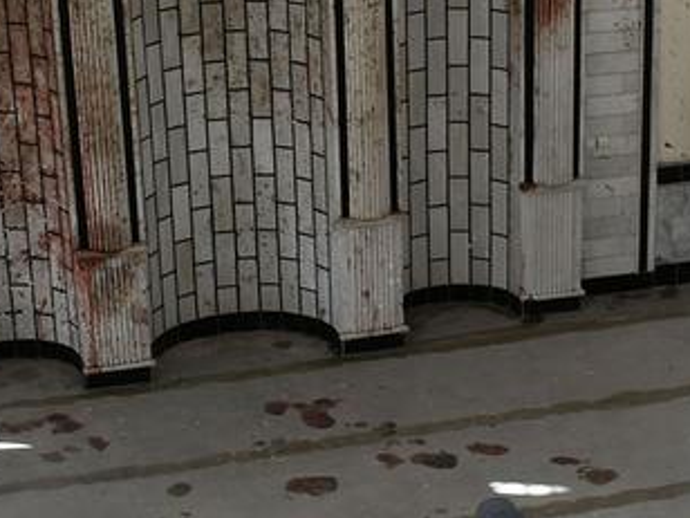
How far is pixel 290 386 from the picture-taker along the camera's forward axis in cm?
1164

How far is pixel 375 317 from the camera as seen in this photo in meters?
12.0

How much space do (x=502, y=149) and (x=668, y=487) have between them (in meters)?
2.88

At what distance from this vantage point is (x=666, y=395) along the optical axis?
37.1 ft

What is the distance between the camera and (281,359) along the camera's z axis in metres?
12.0

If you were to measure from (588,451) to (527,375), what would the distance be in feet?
3.54

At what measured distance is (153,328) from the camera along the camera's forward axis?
12046 mm

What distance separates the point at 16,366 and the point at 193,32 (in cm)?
232

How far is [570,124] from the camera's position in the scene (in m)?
12.1

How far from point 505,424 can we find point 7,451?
9.21 feet

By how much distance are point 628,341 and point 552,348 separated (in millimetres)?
479

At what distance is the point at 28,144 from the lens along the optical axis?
461 inches

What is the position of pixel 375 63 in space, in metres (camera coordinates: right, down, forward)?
(0.18, -1.14, 11.46)

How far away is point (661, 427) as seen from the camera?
10925 mm

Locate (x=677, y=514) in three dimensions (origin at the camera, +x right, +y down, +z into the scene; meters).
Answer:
(1.71, 1.31, 9.96)

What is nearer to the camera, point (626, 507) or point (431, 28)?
point (626, 507)

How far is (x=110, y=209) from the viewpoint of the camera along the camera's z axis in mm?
11359

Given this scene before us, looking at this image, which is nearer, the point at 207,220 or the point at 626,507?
the point at 626,507

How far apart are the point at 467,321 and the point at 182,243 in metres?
1.88

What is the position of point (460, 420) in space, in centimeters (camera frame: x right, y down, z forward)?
(66, 92, 1114)
